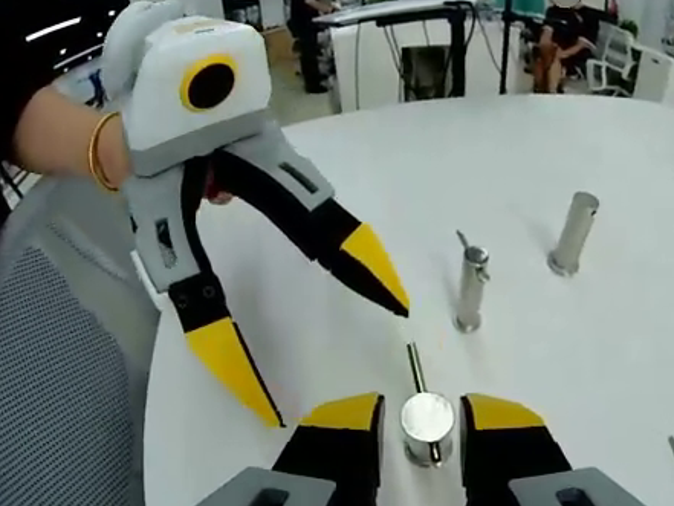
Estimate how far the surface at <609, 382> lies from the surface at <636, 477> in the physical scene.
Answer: Around 0.067 m, point to point.
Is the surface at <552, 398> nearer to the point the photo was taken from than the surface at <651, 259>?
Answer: yes
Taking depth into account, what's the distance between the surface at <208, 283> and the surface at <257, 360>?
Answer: They're about 0.100 m apart.
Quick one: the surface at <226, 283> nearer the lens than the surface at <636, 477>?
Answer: no
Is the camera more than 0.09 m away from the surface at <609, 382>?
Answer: yes
